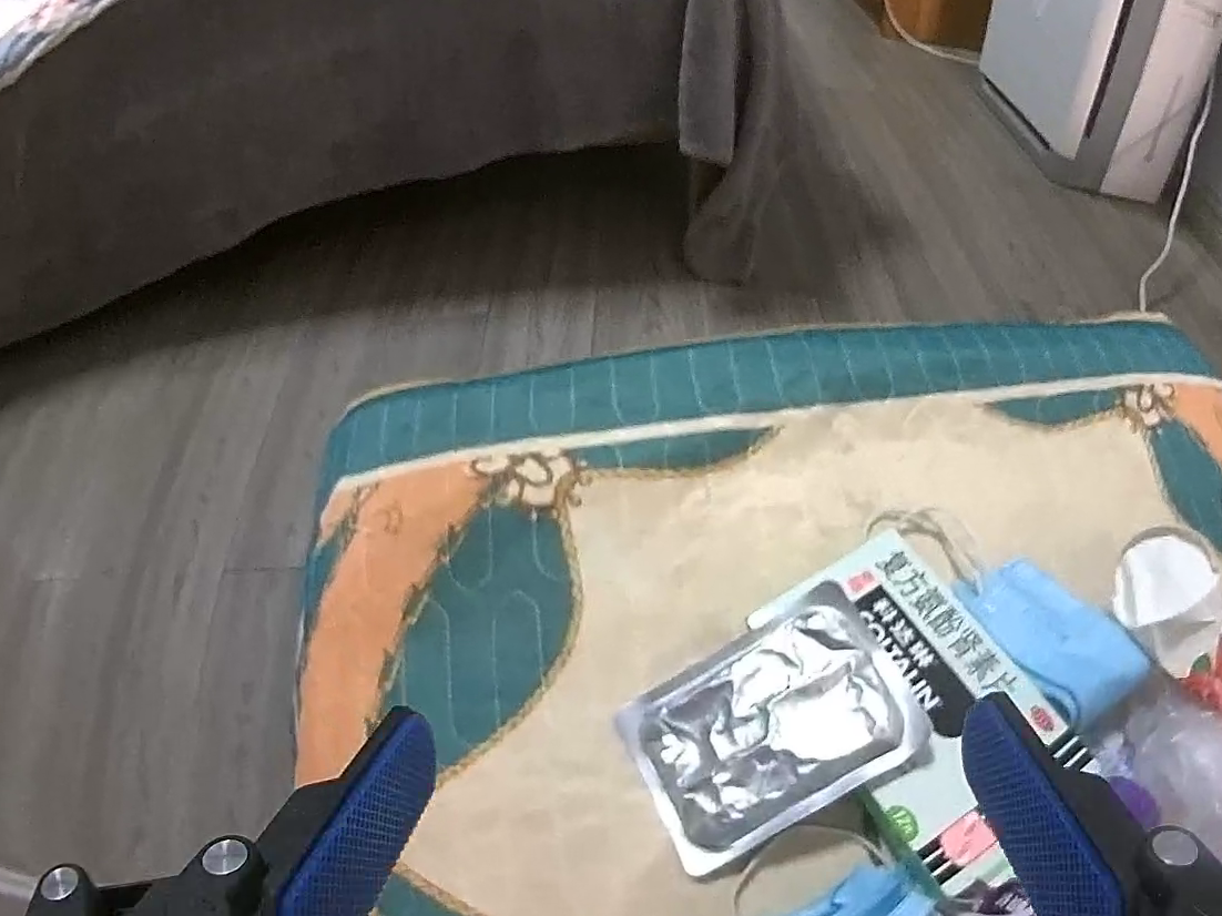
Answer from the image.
### In a horizontally flipped, selfie-style version of this photo, is the green-white medicine box at pixel 924,631 on the right or left?
left

### To bring the white appliance at pixel 1112,12 toward the silver foil pack at pixel 773,742, should the gripper drag it rightward in the image?
no

### If the camera image is displayed rotated a half-turn, which side, left or right, would the silver foil pack at pixel 773,742 be on relative to the white appliance at pixel 1112,12?
right

